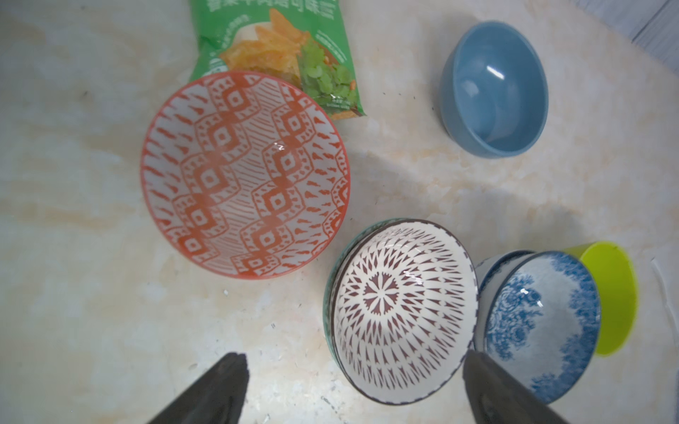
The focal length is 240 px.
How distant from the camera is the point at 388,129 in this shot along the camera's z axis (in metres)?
0.228

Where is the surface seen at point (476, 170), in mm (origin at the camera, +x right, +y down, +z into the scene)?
(144, -51, 261)

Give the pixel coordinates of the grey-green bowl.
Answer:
(328, 293)

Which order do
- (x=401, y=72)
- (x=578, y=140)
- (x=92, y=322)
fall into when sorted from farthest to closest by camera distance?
(x=578, y=140) > (x=401, y=72) > (x=92, y=322)

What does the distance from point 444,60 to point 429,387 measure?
0.929 feet

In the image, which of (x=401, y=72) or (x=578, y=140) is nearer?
(x=401, y=72)

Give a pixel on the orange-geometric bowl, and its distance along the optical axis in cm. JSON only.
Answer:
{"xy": [244, 174], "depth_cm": 16.6}

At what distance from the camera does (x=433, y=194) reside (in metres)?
0.242

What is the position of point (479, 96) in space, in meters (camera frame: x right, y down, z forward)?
(0.140, -0.121, 0.247)

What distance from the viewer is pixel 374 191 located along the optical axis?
222 millimetres

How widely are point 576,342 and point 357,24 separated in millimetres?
323

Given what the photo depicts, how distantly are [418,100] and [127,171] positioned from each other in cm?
25.0

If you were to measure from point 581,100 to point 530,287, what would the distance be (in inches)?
11.00

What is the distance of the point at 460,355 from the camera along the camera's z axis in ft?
0.269

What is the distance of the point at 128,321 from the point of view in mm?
163

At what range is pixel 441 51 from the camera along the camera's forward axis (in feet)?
0.818

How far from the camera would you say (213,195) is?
6.17 inches

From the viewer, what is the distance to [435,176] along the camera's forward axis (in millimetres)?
243

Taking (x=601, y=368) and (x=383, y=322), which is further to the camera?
(x=601, y=368)

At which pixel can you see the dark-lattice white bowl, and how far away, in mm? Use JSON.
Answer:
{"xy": [402, 312], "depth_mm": 199}
